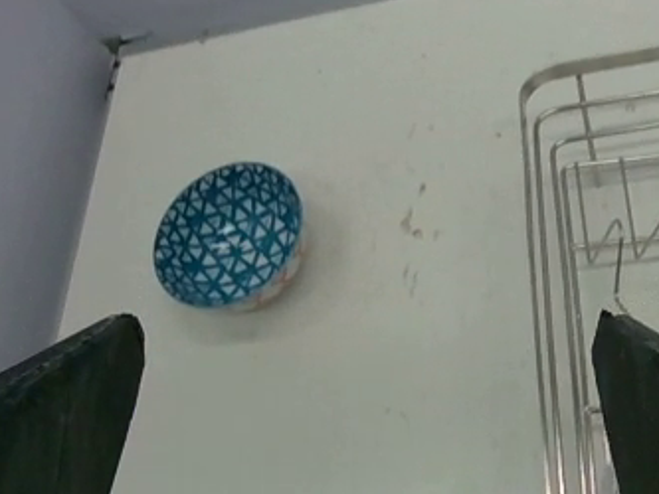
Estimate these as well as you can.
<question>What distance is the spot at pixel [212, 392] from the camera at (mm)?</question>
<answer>568</answer>
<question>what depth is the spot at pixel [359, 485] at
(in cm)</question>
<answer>49.5</answer>
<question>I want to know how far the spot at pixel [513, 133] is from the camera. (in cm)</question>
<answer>57.1</answer>
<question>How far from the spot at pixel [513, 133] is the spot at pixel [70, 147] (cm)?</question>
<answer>42.3</answer>
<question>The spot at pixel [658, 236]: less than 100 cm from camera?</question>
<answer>Yes</answer>
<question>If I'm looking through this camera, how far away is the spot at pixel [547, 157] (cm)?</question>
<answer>55.2</answer>
